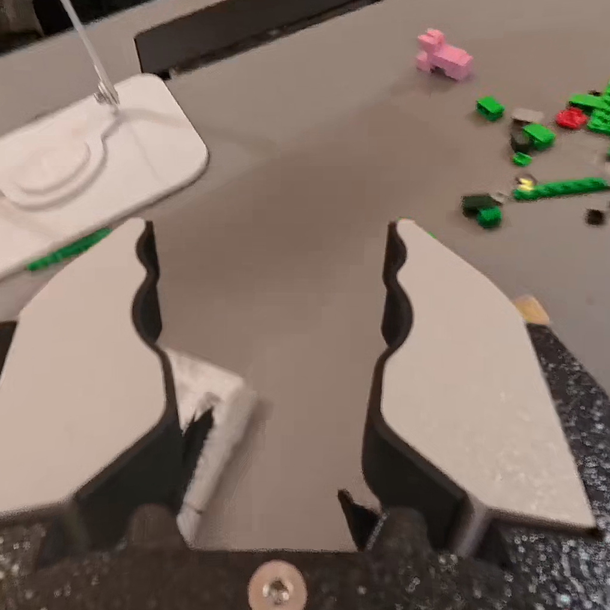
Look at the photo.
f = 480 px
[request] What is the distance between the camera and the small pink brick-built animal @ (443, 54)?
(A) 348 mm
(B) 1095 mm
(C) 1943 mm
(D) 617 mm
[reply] A
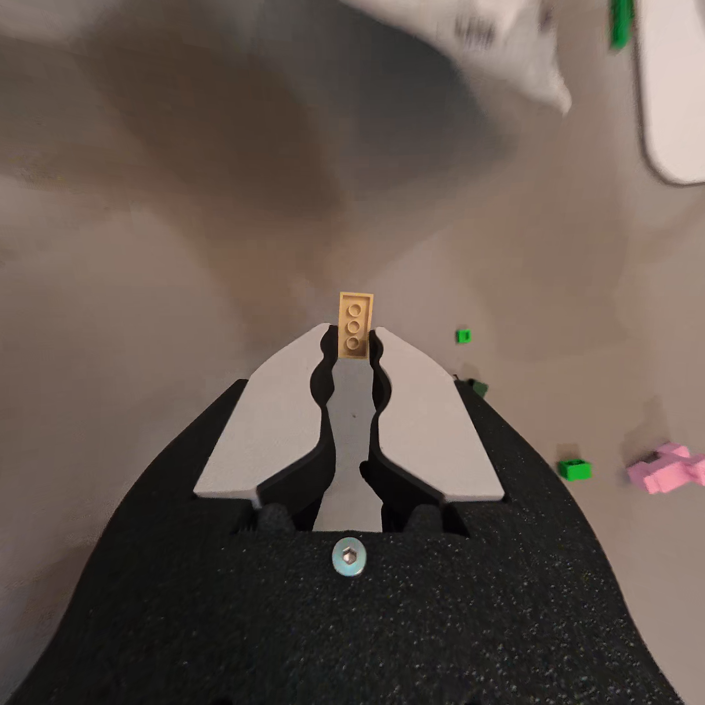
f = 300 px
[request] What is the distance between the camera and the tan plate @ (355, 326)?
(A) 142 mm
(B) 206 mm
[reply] A
